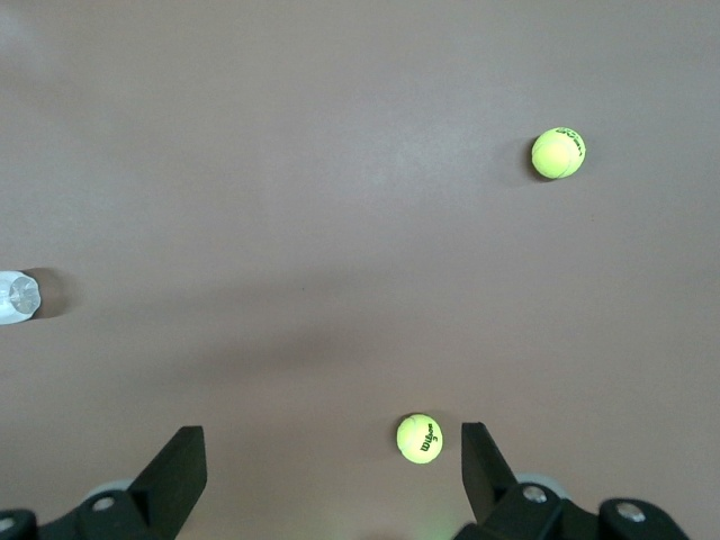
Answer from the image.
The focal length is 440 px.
Given 1 metre, is the spot at pixel (703, 209) nearer the camera than that? Reply YES or NO.
YES
Report the depth value at the spot at pixel (649, 162). (Unit: m) Roughly is fine.
0.62 metres
How far is the spot at pixel (89, 254) from where the picture was taken (m)? Roughly is fine.
0.64 metres
For this image, is the spot at pixel (627, 82) less than 0.3 metres away from the camera? Reply YES or NO.
NO
Determine the distance from the spot at pixel (455, 140) to the spot at pixel (176, 366). (Unit: m) Roughly is fine.
0.54 metres
Q: distance between the spot at pixel (703, 209) and the spot at pixel (627, 82) (m)? Roughly is fine.
0.22 metres
